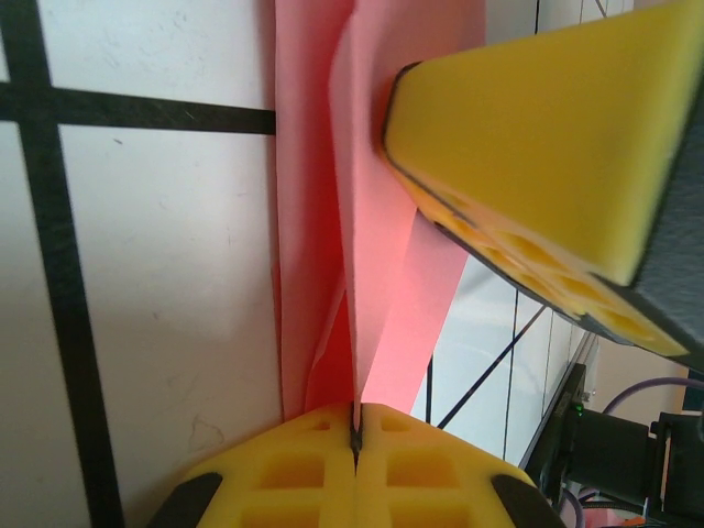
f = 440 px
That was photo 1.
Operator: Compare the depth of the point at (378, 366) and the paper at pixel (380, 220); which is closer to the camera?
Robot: paper at pixel (380, 220)
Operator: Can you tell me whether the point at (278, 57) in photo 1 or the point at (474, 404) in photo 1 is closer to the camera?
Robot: point at (278, 57) in photo 1
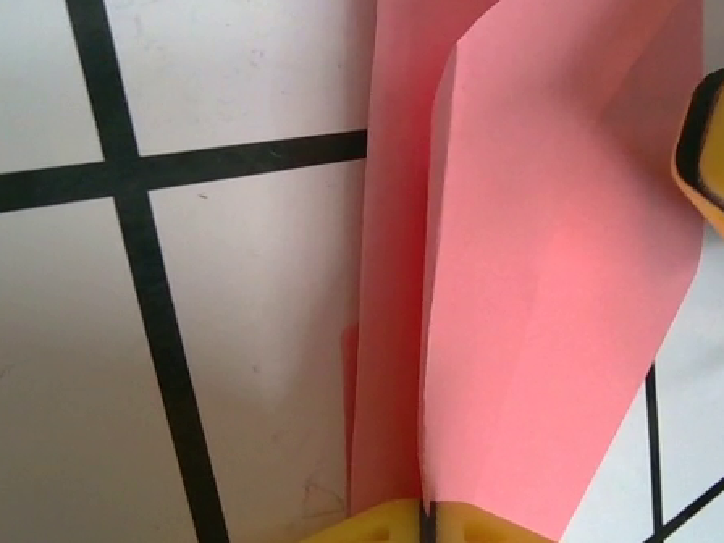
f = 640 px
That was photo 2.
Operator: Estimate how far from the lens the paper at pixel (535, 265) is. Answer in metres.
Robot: 0.111
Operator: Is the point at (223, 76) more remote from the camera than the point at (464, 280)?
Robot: Nope.
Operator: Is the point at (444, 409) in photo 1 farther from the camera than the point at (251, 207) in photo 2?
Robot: Yep.
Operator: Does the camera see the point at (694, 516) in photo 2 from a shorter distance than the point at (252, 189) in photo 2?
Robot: Nope.
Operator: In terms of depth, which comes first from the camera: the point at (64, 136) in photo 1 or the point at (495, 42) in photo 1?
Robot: point at (64, 136) in photo 1
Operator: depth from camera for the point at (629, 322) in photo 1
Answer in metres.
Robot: 0.072
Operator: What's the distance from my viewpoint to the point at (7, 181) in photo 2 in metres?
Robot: 0.071
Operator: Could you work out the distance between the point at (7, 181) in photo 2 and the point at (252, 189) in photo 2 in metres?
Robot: 0.027
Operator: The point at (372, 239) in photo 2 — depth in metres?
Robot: 0.094
